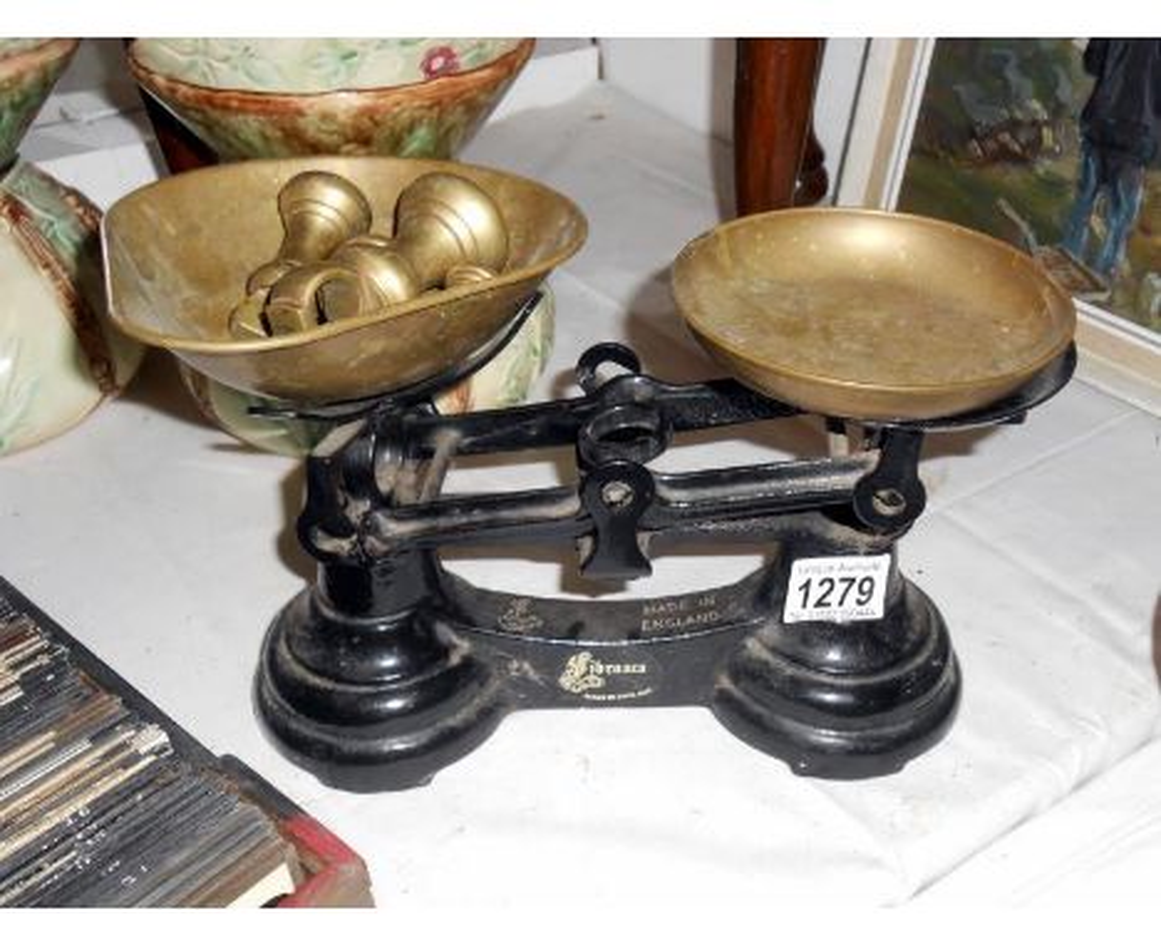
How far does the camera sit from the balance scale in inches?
31.7 inches

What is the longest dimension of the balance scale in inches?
13.2 inches

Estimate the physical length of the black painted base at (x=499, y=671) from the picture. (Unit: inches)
10.1 inches

